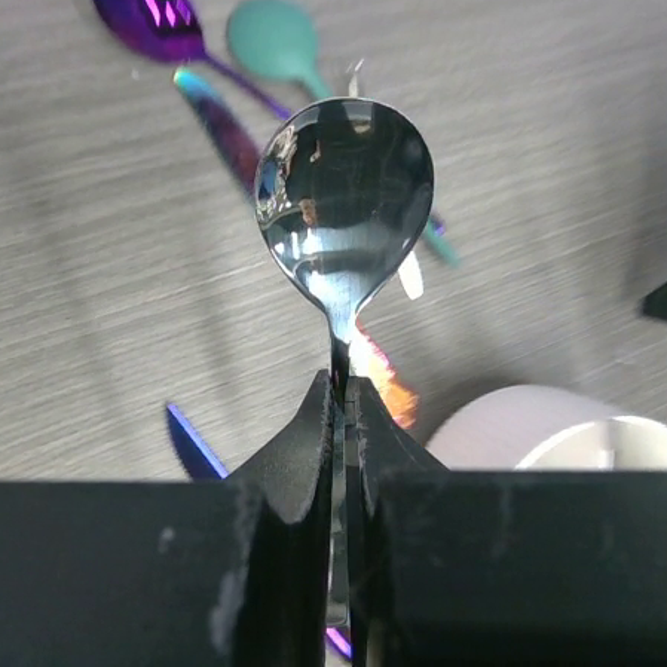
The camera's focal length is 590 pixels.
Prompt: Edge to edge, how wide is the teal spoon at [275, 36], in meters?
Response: I'd estimate 0.048 m.

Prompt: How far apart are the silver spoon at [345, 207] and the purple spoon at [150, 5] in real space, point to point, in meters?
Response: It's about 0.194 m.

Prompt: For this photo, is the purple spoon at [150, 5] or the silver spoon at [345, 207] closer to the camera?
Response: The silver spoon is nearer.

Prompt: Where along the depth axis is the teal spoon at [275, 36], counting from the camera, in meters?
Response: Looks like 0.290 m.

